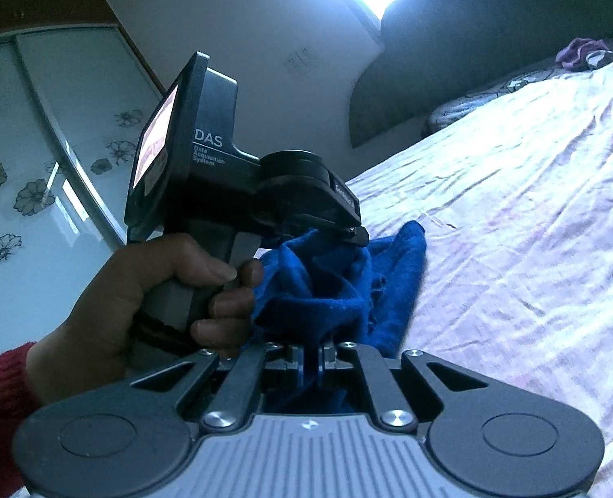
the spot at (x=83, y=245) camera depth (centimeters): 87
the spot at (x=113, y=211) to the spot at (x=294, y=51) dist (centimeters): 108
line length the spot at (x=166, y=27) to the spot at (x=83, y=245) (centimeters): 132
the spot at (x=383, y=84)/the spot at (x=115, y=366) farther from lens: spot at (x=383, y=84)
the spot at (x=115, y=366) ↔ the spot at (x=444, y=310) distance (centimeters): 20
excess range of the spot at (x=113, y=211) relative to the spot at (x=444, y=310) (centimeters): 82
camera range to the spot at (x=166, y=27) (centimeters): 125
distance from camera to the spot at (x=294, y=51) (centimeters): 122
